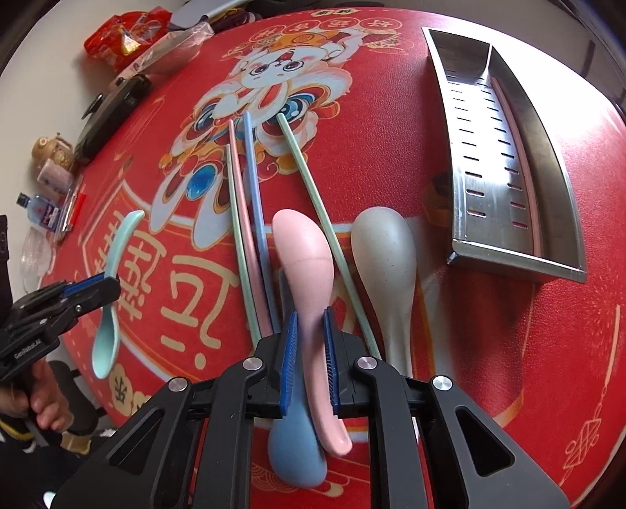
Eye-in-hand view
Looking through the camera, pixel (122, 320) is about 18.7 centimeters away.
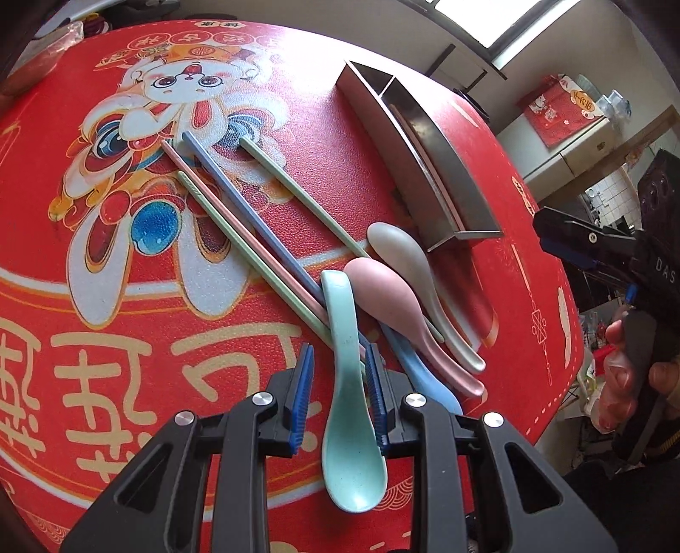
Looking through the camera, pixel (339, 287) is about 14.9 centimeters away.
